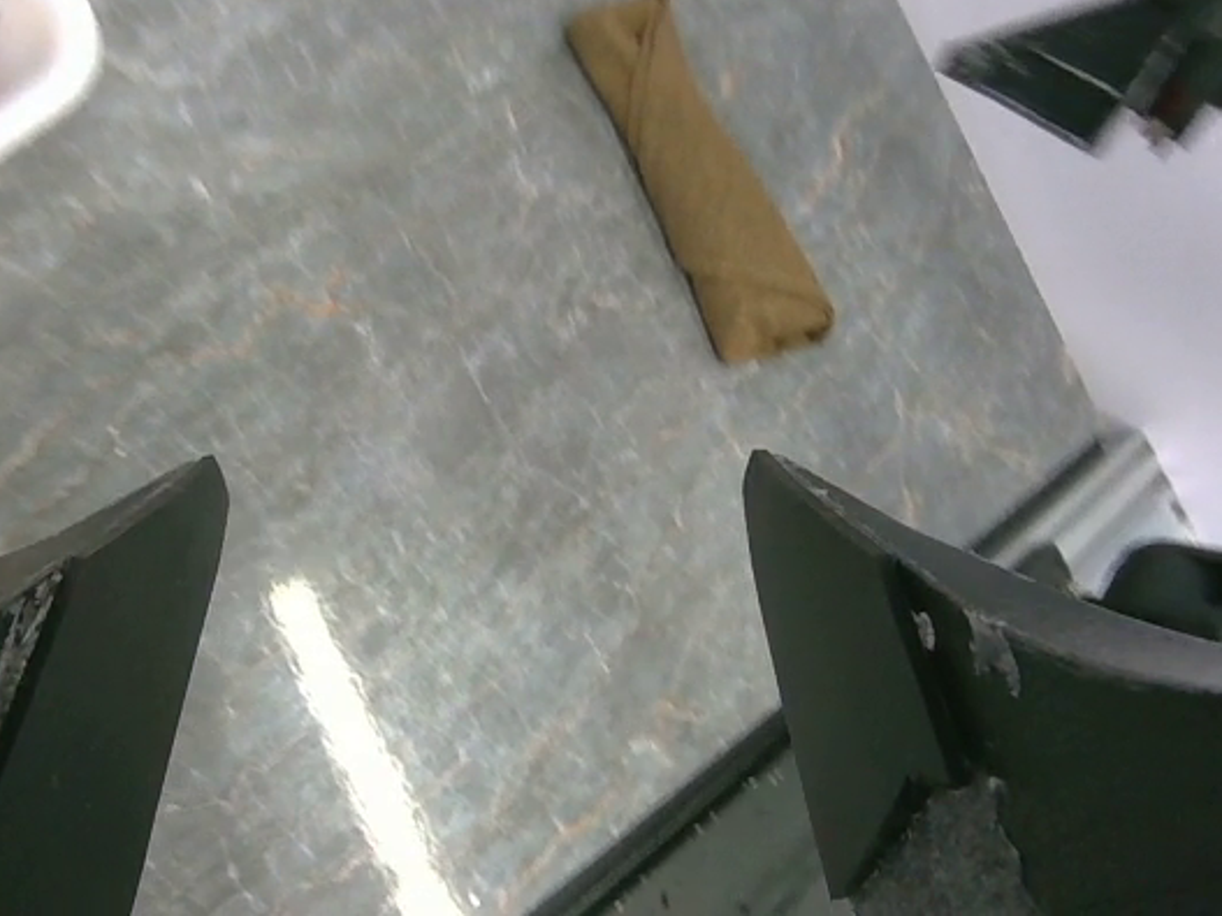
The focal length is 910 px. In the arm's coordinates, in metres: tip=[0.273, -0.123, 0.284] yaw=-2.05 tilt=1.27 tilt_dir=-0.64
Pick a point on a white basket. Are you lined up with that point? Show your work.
White basket: pixel (28, 47)
Going straight down, the gripper lands at: (190, 610)
Error right in the image ≈ -0.093 m
Error up in the image ≈ 0.186 m
Image right, in the arm's axes = (cos(yaw), sin(yaw)) = (cos(-2.05), sin(-2.05)) = (-0.461, -0.887)
Image up, in the arm's axes = (-sin(yaw), cos(yaw)) = (0.887, -0.461)
Move = error right · image right + error up · image up = -0.093 · (-0.461, -0.887) + 0.186 · (0.887, -0.461) = (0.208, -0.003) m
Target = tip + move = (0.273, -0.123) + (0.208, -0.003) = (0.481, -0.126) m
Distance to move = √(0.208² + (-0.003)²) = 0.208 m
Lined up (within 0.02 m)? 0.208 ≥ 0.02, so no
